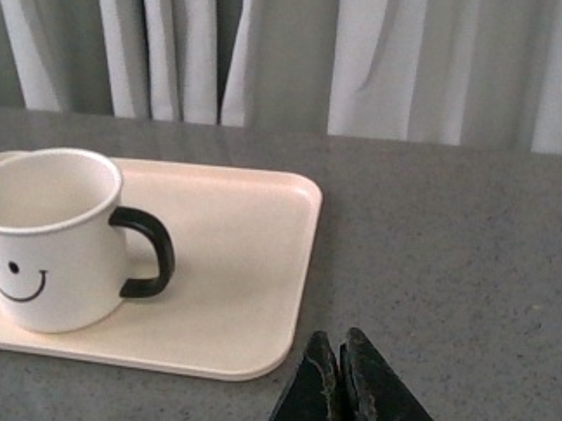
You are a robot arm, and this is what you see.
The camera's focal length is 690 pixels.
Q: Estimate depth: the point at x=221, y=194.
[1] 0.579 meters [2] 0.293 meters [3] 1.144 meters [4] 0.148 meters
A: [1] 0.579 meters
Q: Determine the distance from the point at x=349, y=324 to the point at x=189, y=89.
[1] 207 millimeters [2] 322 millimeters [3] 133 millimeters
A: [2] 322 millimeters
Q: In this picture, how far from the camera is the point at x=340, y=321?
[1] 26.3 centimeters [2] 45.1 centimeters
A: [2] 45.1 centimeters
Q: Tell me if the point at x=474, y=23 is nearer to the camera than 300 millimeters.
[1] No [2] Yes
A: [1] No
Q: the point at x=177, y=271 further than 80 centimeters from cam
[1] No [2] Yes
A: [1] No
